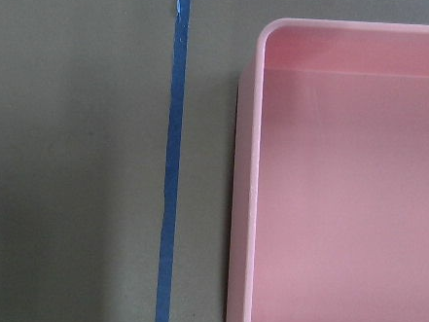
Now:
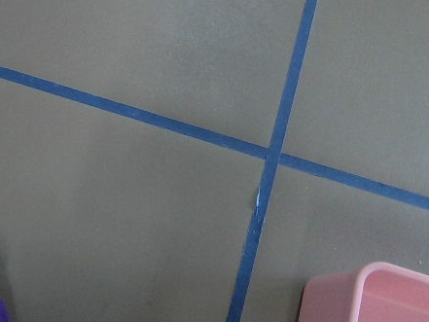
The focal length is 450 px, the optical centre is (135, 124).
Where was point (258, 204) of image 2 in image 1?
[179, 9]
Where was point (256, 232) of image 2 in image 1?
[182, 39]
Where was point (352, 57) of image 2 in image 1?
out of view
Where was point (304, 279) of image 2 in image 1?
[238, 73]
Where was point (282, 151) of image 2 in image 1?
out of view
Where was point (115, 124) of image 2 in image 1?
out of view
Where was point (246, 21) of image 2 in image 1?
out of view
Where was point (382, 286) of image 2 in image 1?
[307, 53]
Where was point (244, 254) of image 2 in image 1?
[174, 63]
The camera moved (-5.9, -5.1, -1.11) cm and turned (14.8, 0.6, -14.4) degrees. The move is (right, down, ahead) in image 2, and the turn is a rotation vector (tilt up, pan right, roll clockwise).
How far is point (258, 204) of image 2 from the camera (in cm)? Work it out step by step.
Same point in image 1: (179, 9)
Lens distortion: small
Corrected for the turn = (179, 9) rotated by (-14.8, -0.6, 14.4) degrees = (185, 140)
Parallax in x = 185 − 258 = -73 px
Pixels from centre = 185 − 135 = 50 px
Depth = (focal length × move right − pixels from centre × move ahead) / parallax = (450 × (-5.9) − 50 × (-1.11)) / (-73) = (-2655 − (-55.5)) / (-73) = -2599.5 / (-73) = 35.6 cm
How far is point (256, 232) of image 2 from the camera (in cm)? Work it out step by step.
Same point in image 1: (182, 39)
Lens distortion: small
Corrected for the turn = (182, 39) rotated by (-14.8, -0.6, 14.4) degrees = (182, 169)
Parallax in x = 182 − 256 = -74 px
Pixels from centre = 182 − 135 = 47 px
Depth = (focal length × move right − pixels from centre × move ahead) / parallax = (450 × (-5.9) − 47 × (-1.11)) / (-74) = (-2655 − (-52.17)) / (-74) = -2602.83 / (-74) = 35.2 cm
